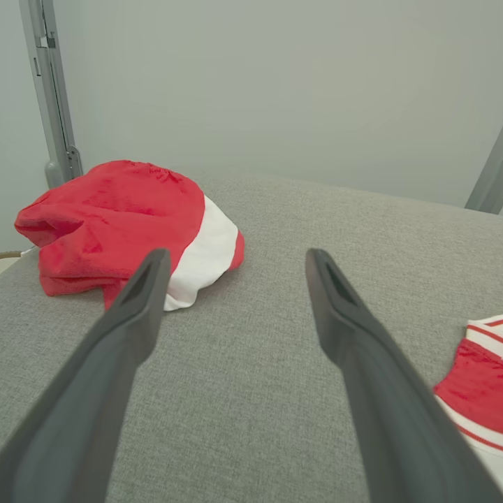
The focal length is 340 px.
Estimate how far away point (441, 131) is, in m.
0.664
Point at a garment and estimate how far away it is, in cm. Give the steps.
Pixel: (147, 201)
Opposite edges: (43, 286), (211, 201)
Apparent size = √((211 − 43)² + (286 − 201)²) = 188 px
Real size ≈ 18.1 cm
Distance = focal length × real size / apparent size = 340 × 18.1 / 188 = 32.7 cm
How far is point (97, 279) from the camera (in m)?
0.252
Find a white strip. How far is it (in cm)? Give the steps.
Pixel: (205, 260)
Opposite edges: (183, 252), (225, 270)
Apparent size = √((225 − 183)² + (270 − 252)²) = 46 px
Real size ≈ 3.6 cm
Distance = focal length × real size / apparent size = 340 × 3.6 / 46 = 26.6 cm
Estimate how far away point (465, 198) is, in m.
0.716
